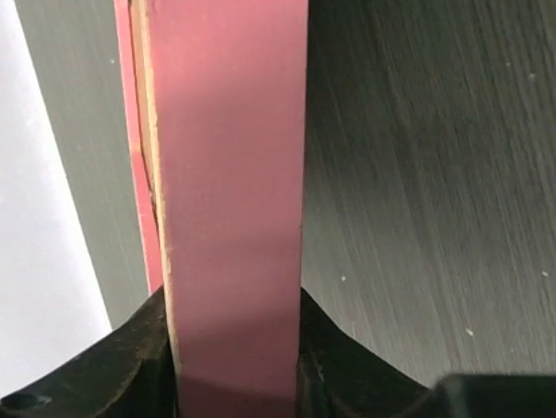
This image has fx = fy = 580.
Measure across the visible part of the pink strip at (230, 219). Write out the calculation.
Physical span ~ 2.1 cm
Edges: (160, 219), (300, 219)
Span in pixels = 300 - 160 = 140 px
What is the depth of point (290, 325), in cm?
9.4
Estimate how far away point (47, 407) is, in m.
0.07
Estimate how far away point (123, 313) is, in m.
0.60
